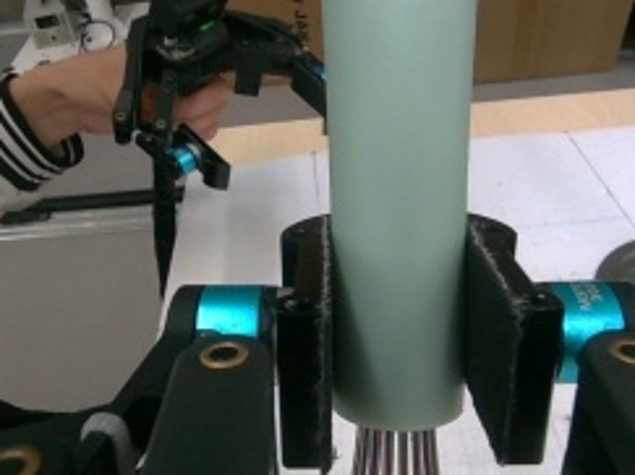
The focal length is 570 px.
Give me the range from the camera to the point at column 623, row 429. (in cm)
It's roughly 5.9 centimeters from the lens.

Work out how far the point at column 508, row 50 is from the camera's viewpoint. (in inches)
I'd estimate 78.2 inches.

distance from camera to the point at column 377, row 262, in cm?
Roughly 9.4 centimeters from the viewpoint.

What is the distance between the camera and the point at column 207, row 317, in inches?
Somewhere near 3.3 inches.

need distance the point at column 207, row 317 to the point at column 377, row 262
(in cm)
They're about 2.9 centimeters apart.

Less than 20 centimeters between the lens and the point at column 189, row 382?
yes

